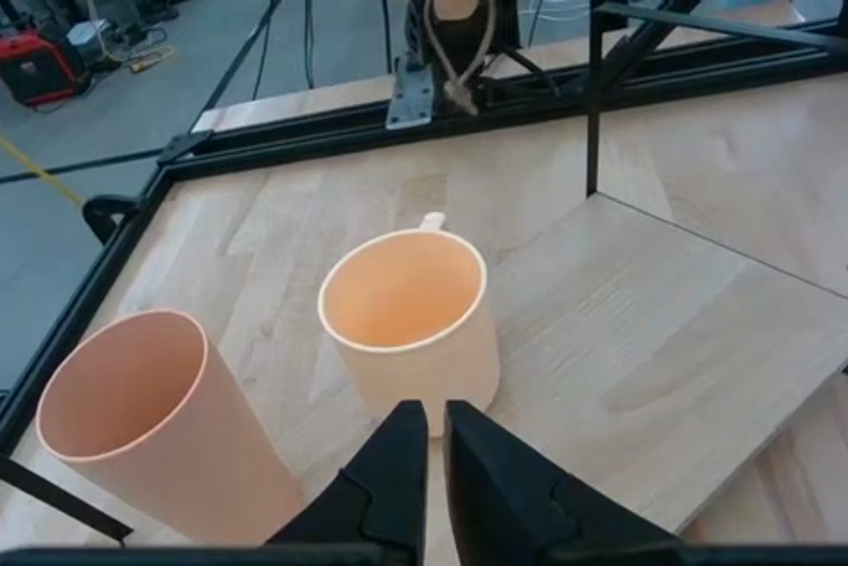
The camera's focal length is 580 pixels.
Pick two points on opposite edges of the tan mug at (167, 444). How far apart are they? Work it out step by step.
Physical size ~ 6.6 cm
Edge pixels: (104, 487), (243, 395)
Apparent size = sqrt((243 - 104)**2 + (487 - 395)**2) = 167 px
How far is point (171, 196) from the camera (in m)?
0.70
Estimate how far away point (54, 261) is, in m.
2.35
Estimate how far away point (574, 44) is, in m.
0.69
